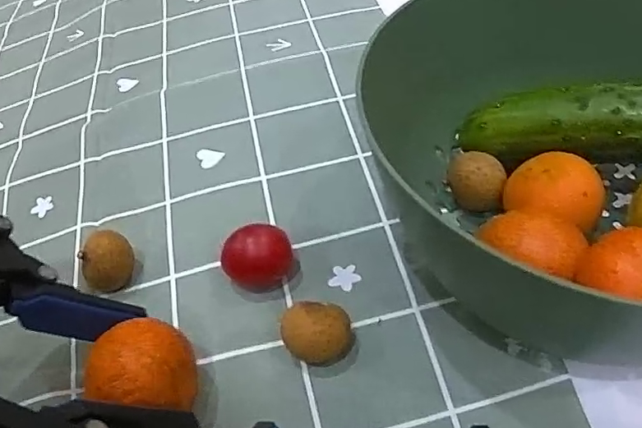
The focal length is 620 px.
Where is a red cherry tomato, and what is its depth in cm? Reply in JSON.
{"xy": [257, 252], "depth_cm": 24.7}
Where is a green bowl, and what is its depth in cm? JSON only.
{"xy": [481, 37], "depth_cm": 27.0}
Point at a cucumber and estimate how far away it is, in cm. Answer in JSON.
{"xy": [613, 118], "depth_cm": 24.2}
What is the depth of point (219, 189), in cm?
29.7
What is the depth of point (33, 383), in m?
0.240
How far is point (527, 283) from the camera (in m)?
0.166
